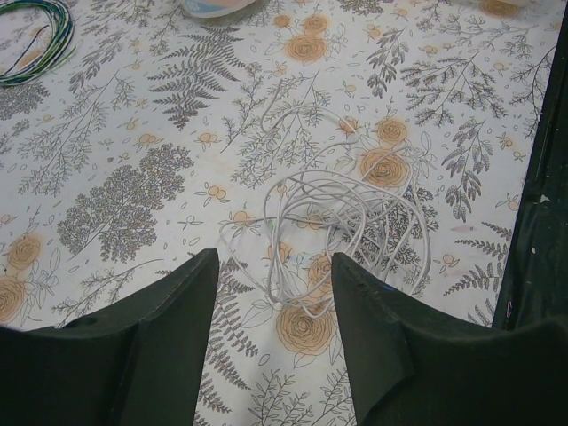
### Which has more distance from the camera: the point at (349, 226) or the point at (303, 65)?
The point at (303, 65).

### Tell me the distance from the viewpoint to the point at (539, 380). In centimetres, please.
3.7cm.

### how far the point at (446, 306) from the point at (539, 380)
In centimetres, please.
22.8cm.

